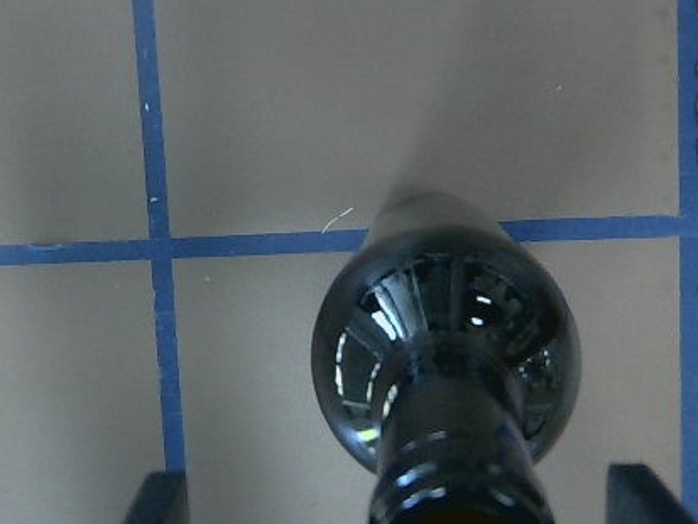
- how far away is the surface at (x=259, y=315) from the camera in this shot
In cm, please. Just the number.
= 37.1
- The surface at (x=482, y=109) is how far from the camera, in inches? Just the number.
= 13.6
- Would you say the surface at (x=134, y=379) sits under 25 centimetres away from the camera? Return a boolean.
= False
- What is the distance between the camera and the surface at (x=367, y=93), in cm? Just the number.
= 34.9
